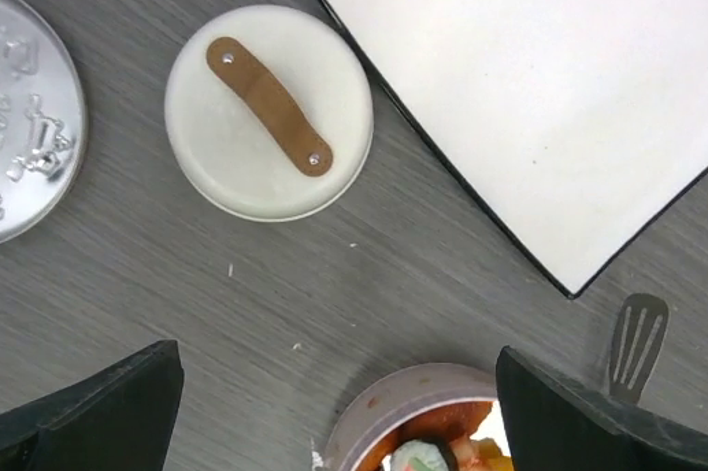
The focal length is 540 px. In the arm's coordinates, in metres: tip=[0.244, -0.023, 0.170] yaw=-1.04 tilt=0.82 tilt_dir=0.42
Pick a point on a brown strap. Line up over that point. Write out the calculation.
Brown strap: pixel (233, 65)
Where the gripper would land: (308, 304)
Offset right in the picture ≈ -0.039 m
Offset up in the picture ≈ 0.120 m
Picture right, in the arm's axes = (cos(yaw), sin(yaw)) = (cos(-1.04), sin(-1.04)) = (0.506, -0.862)
Picture up, in the arm's axes = (-sin(yaw), cos(yaw)) = (0.862, 0.506)
Move = offset right × picture right + offset up × picture up = -0.039 × (0.506, -0.862) + 0.120 × (0.862, 0.506) = (0.084, 0.094) m
New position = tip + move = (0.244, -0.023) + (0.084, 0.094) = (0.328, 0.071) m
Length of the move = √(0.084² + 0.094²) = 0.126 m
Lined up already (within 0.02 m)? 0.126 ≥ 0.02, so no
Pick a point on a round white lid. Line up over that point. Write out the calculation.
Round white lid: pixel (228, 154)
Where the gripper would land: (308, 304)
Offset right in the picture ≈ -0.042 m
Offset up in the picture ≈ 0.078 m
Picture right, in the arm's axes = (cos(yaw), sin(yaw)) = (cos(-1.04), sin(-1.04)) = (0.506, -0.862)
Picture up, in the arm's axes = (-sin(yaw), cos(yaw)) = (0.862, 0.506)
Move = offset right × picture right + offset up × picture up = -0.042 × (0.506, -0.862) + 0.078 × (0.862, 0.506) = (0.046, 0.076) m
New position = tip + move = (0.244, -0.023) + (0.046, 0.076) = (0.290, 0.053) m
Length of the move = √(0.046² + 0.076²) = 0.089 m
Lined up already (within 0.02 m)? 0.089 ≥ 0.02, so no
